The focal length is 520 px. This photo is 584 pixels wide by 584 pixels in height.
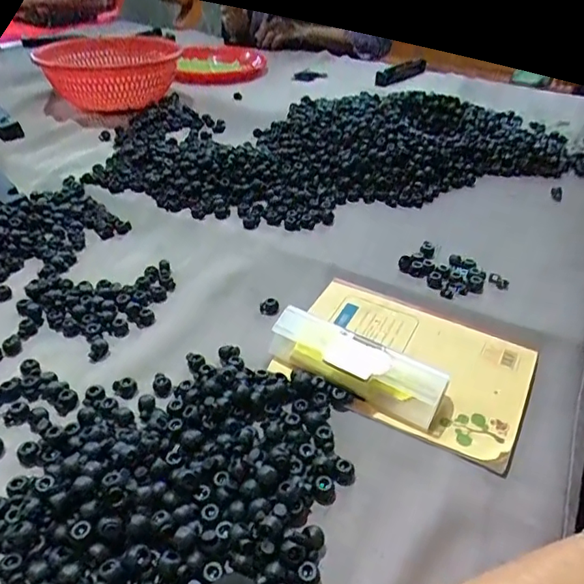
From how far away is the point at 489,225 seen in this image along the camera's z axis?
84.7 cm

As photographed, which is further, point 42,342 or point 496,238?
point 496,238

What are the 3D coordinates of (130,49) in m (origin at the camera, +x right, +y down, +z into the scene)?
(-0.323, -0.483, 1.046)

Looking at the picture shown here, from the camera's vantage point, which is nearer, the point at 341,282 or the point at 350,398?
the point at 350,398

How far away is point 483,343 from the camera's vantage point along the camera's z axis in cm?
48.1

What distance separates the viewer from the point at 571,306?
1.136 m

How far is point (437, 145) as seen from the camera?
2.590 feet

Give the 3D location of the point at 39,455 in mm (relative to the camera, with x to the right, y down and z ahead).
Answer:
(-185, 120, 384)

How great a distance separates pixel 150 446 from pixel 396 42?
1.622 m

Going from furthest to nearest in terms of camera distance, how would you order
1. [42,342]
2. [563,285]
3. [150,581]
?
[563,285] > [42,342] > [150,581]

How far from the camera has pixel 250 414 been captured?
41.9cm

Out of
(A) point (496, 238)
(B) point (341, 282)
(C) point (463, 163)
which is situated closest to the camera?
(B) point (341, 282)

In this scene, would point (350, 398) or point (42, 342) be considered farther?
point (42, 342)

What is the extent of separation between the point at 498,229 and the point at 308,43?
1.008 meters

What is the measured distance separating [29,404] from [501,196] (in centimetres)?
71.4

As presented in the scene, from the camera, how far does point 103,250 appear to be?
2.061ft

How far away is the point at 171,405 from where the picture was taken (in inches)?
16.91

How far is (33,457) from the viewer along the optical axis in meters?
0.384

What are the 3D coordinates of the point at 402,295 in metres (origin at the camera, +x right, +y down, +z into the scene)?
(0.116, 0.004, 0.548)

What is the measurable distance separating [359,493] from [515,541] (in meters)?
0.108

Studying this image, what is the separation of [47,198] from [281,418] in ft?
1.585

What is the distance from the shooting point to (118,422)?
0.412 metres

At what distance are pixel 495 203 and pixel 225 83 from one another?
24.07 inches
